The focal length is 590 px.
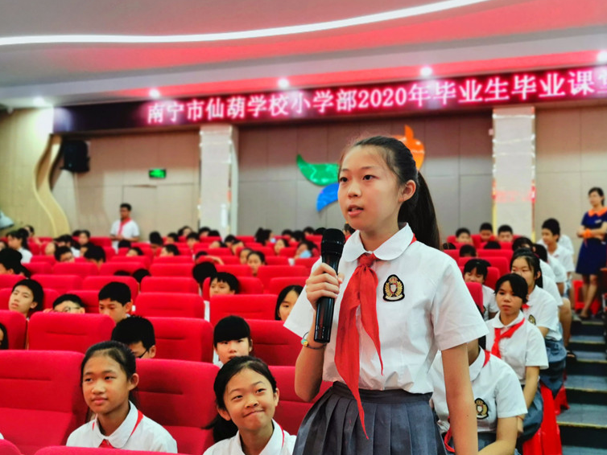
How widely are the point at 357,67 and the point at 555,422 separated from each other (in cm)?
656

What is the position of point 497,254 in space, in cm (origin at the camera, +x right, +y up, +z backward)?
(190, -26, -575)

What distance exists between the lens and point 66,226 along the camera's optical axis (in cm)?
1163

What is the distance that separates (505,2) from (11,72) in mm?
7881

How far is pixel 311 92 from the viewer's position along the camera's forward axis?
31.7ft

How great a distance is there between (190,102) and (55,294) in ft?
21.7

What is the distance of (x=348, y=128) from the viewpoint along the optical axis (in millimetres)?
10141

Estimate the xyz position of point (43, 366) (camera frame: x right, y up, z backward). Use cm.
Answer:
(-104, -56, -239)

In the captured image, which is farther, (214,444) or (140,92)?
(140,92)

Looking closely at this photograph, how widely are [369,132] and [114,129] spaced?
410 inches

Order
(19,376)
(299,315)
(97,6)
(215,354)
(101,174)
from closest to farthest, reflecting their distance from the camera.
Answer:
(299,315) → (19,376) → (215,354) → (97,6) → (101,174)

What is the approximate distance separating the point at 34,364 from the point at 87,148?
1009cm

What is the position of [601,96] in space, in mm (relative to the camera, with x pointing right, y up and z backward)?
(4123, 1820, -8094)

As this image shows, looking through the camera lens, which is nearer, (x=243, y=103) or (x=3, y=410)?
(x=3, y=410)

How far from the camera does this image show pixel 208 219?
10453mm

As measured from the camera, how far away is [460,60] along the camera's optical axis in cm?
828

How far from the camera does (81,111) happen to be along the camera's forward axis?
440 inches

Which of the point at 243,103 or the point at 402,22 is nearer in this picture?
the point at 402,22

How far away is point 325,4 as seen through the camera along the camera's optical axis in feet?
23.1

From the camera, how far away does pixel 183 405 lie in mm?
2262

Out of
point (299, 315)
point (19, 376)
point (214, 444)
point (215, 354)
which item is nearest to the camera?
point (299, 315)

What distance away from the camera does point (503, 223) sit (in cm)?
874

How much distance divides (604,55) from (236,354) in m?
7.25
